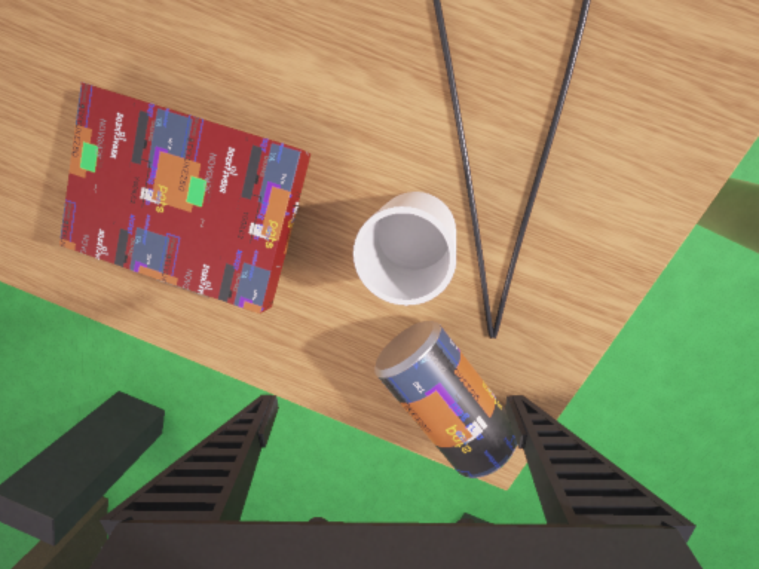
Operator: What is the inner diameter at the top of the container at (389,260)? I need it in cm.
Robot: 6cm.
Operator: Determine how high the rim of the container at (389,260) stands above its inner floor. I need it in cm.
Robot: 6cm.
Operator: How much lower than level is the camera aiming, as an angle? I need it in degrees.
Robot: 65 deg.
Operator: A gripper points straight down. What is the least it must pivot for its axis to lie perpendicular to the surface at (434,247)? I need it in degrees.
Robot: 0 deg.
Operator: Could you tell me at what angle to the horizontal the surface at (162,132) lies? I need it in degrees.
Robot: 13 deg.
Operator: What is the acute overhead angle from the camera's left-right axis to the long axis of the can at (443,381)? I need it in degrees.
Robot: 52 deg.
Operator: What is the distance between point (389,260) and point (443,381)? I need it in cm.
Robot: 10cm.
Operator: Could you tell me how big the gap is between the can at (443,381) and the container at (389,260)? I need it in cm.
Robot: 4cm.
